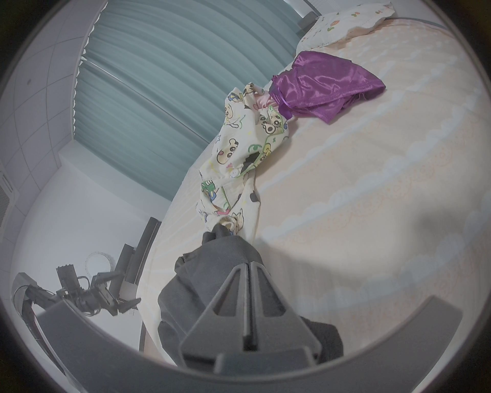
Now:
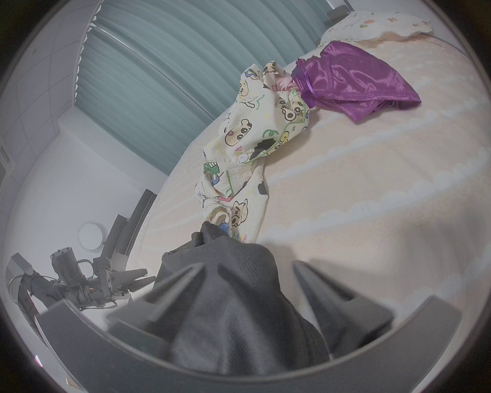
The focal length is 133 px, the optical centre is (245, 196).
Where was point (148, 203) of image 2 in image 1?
[154, 230]
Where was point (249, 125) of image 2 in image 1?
[236, 143]
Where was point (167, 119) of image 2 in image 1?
[164, 147]
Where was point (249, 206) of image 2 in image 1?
[245, 214]
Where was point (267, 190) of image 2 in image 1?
[259, 198]
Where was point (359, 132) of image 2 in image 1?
[332, 130]
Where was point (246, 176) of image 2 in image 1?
[239, 189]
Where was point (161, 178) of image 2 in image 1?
[164, 204]
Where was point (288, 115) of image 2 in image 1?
[268, 129]
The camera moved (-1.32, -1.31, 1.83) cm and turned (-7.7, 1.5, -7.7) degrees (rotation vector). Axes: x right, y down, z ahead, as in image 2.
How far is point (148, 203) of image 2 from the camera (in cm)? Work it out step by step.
Same point in image 1: (154, 230)
Lens distortion: too large to triangulate
Estimated depth ≈ 206.0 cm
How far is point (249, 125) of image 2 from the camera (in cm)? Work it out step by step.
Same point in image 1: (236, 143)
Lens distortion: too large to triangulate
Estimated depth ≈ 19.0 cm
